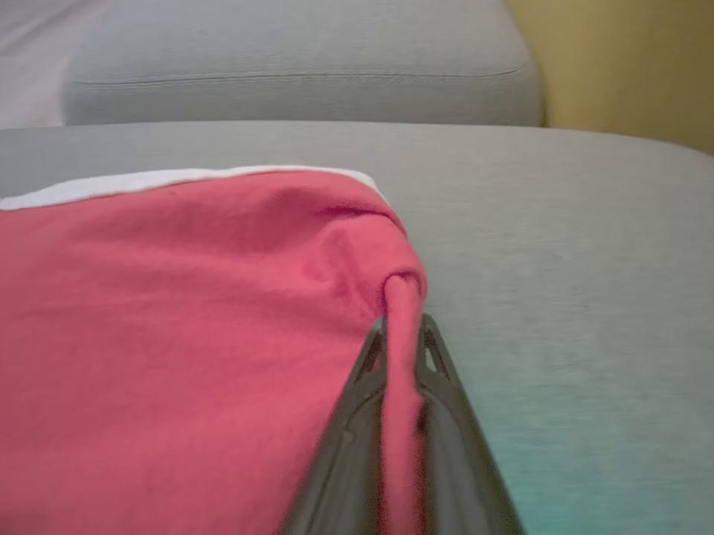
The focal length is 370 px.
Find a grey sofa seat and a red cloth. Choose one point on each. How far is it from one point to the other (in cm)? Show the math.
Grey sofa seat: pixel (205, 60), depth ≈ 38.5 cm
Red cloth: pixel (165, 276), depth ≈ 15.6 cm
Difference in the image plane ≈ 26.8 cm
Depth difference = 38.5 - 15.6 = 22.9 cm
Distance = sqrt(difference in the image plane^2 + depth difference^2) = sqrt(26.8^2 + 22.9^2) = 35.3 cm
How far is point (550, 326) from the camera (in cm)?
16.0
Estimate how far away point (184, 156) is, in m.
0.24
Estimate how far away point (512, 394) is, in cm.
14.0
